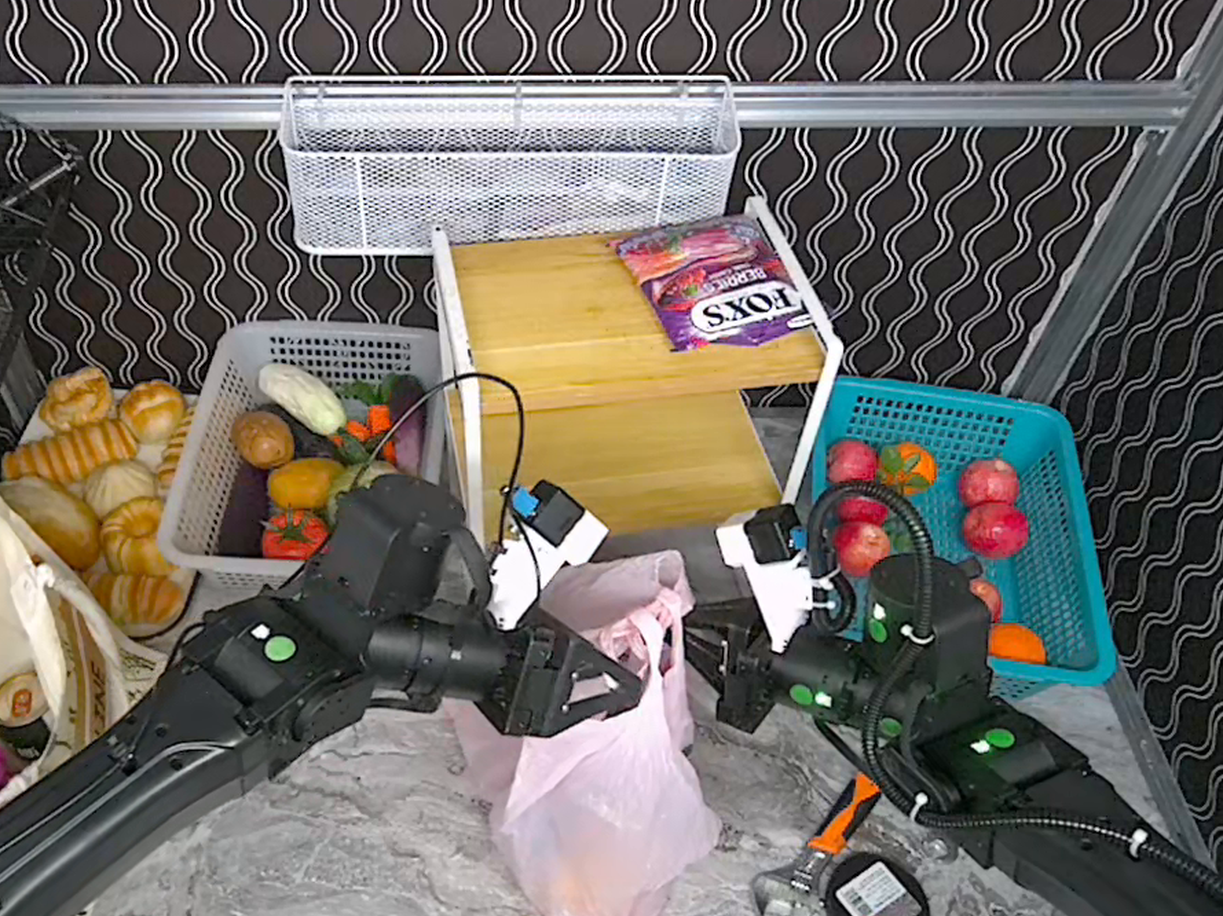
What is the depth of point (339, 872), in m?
0.890
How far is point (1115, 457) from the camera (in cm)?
108.0
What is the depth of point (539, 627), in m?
0.620
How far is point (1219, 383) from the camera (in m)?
0.916
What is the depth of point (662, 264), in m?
0.838
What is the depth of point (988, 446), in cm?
112.5
